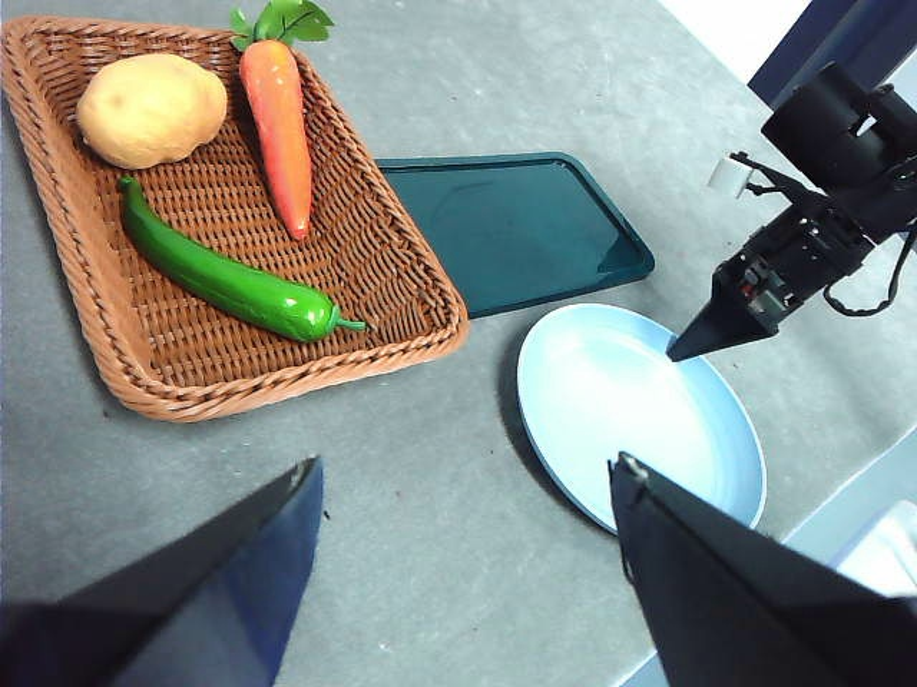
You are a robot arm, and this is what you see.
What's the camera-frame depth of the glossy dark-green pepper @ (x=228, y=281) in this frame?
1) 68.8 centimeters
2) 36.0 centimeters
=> 2)
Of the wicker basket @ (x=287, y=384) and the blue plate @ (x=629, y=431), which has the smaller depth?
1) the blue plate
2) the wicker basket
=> 2)
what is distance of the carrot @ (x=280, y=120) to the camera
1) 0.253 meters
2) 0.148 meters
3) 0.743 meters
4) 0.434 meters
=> 4)
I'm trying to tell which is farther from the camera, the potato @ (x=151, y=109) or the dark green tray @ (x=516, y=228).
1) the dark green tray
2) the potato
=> 1)
